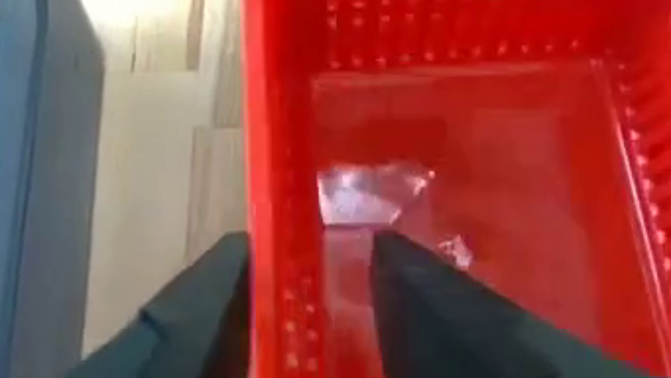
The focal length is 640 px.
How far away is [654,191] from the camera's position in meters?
0.189

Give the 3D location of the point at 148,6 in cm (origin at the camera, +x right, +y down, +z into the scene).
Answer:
(-6.9, -6.7, 22.5)

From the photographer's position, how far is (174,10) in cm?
22.5

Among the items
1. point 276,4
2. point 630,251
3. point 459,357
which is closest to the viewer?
point 459,357

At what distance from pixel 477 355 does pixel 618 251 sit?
0.139 metres

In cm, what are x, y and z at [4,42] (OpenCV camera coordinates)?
(-7.9, -3.5, 14.3)

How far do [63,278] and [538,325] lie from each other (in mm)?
137

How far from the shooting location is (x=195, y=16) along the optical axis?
0.224 m

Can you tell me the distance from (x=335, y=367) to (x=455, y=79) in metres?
0.096

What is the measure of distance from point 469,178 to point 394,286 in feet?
0.363

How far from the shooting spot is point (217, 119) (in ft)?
0.699

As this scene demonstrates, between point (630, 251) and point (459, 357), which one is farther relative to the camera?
point (630, 251)

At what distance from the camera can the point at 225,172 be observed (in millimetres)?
208

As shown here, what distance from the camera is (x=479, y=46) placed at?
0.196 metres

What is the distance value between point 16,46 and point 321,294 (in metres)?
0.103

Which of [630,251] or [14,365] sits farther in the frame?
[630,251]

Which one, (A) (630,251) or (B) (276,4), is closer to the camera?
(B) (276,4)

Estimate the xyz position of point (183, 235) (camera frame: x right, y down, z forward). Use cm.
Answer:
(-4.9, 1.5, 20.2)

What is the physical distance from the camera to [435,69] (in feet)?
0.673

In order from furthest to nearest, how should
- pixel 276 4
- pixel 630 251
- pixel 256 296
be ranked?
pixel 630 251 → pixel 276 4 → pixel 256 296

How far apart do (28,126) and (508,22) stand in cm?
13.3

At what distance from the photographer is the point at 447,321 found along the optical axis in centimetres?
7.6

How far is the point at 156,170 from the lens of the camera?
0.208 m
